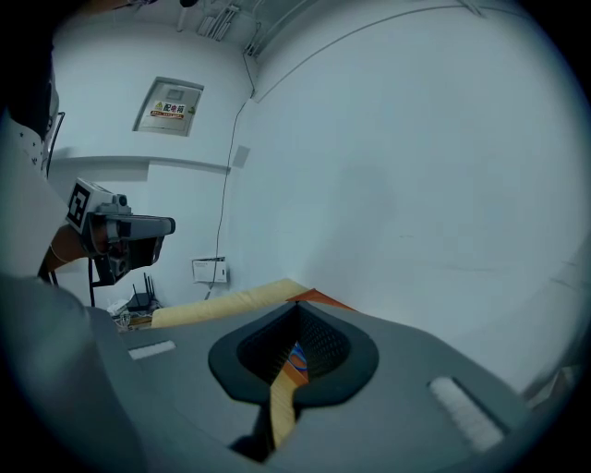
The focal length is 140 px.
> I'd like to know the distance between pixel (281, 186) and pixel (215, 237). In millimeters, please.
~819 millimeters
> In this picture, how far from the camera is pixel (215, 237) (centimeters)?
~115.2 centimeters
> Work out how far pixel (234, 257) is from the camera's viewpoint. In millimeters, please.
~1195 millimeters
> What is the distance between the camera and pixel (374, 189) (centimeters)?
~40.0 centimeters
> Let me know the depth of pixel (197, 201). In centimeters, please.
~100.3 centimeters
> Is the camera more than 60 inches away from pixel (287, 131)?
No
